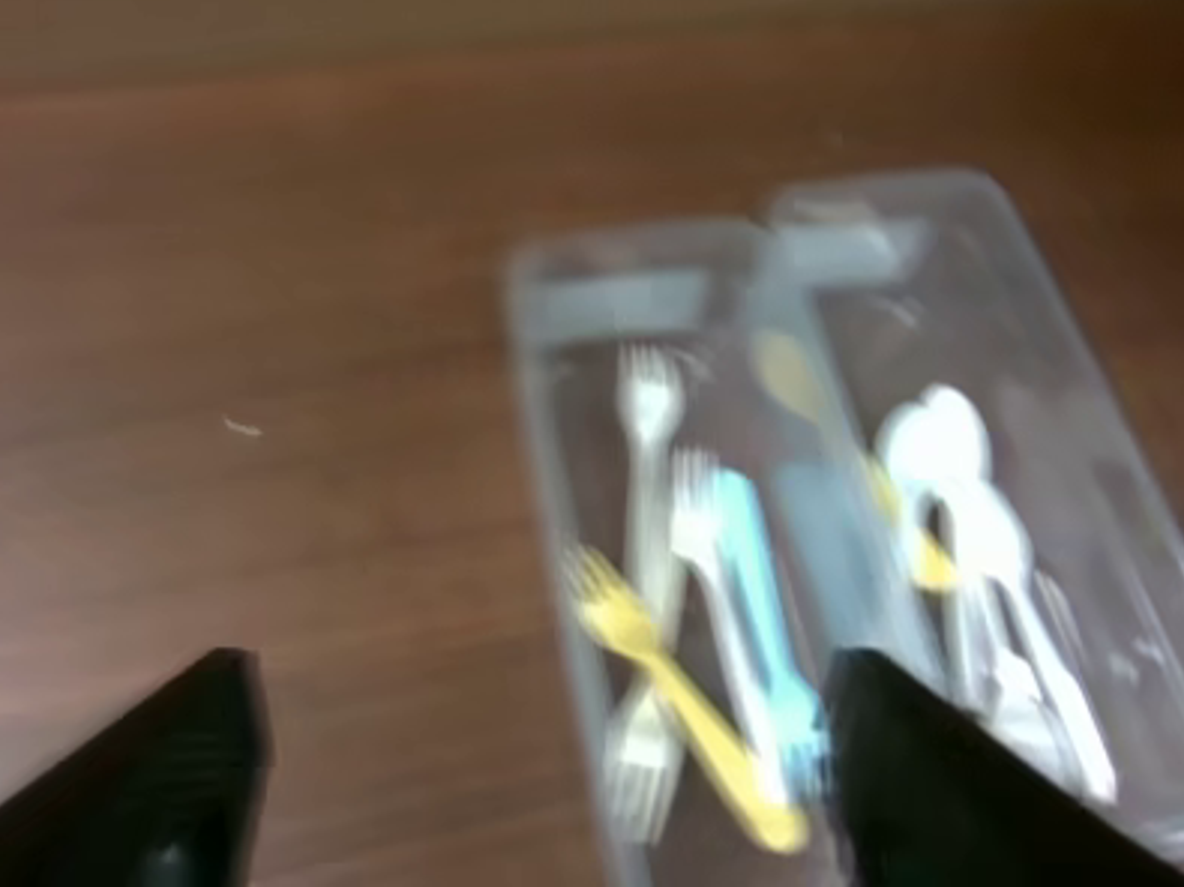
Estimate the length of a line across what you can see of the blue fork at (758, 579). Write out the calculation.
Physical size ≈ 15.8 cm
Opposite edges: (728, 467), (815, 788)
Size in pixels = √((815 − 728)² + (788 − 467)²) = 333 px
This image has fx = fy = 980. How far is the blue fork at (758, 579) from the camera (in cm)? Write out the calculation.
Distance from the camera = focal length × physical size ÷ size in pixels = 980 × 15.8 ÷ 333 = 46.5 cm
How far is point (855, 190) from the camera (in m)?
0.490
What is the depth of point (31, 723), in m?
0.428
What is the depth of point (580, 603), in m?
0.473
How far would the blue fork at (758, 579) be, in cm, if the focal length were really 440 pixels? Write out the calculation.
Distance from the camera = focal length × physical size ÷ size in pixels = 440 × 15.8 ÷ 333 = 20.9 cm
